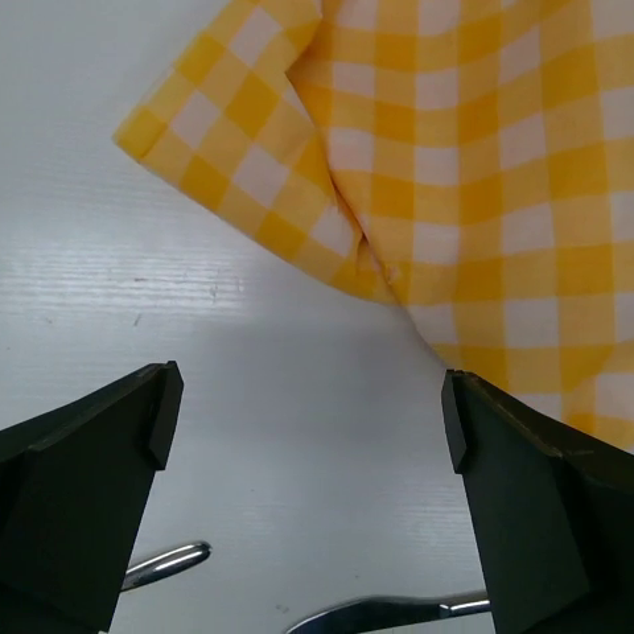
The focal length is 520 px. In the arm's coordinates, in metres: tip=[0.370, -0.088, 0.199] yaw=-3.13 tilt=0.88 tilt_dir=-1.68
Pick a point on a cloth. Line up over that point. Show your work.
Cloth: pixel (521, 171)
Where the gripper would land: (277, 345)
Gap right in the picture ≈ 0.122 m
Gap up in the picture ≈ 0.095 m
Picture right, in the arm's axes = (cos(yaw), sin(yaw)) = (cos(-3.13), sin(-3.13)) = (-1.000, -0.012)
Picture up, in the arm's axes = (-sin(yaw), cos(yaw)) = (0.012, -1.000)
Move = gap right × picture right + gap up × picture up = 0.122 × (-1.000, -0.012) + 0.095 × (0.012, -1.000) = (-0.121, -0.096) m
New position = tip + move = (0.370, -0.088) + (-0.121, -0.096) = (0.249, -0.184) m
Distance to move = √((-0.121)² + (-0.096)²) = 0.154 m
Lined up before the move (within 0.02 m)? 0.154 ≥ 0.02, so no
